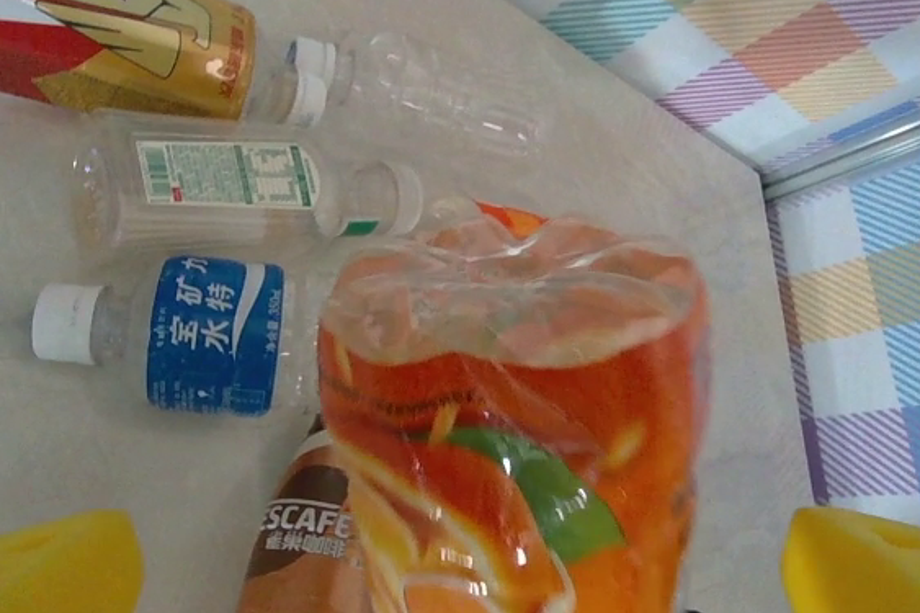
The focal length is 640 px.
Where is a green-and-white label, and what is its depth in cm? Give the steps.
Position in the image: (182, 172)
Edge pixels: (142, 172), (317, 176)
Size in pixels = sqrt((317 - 142)**2 + (176 - 172)**2) = 175 px
True size ~ 7.4 cm
Depth = focal length * true size / size in pixels = 640 * 7.4 / 175 = 27.1 cm
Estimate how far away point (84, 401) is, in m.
0.261
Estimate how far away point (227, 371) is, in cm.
23.9
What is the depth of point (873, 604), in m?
0.075
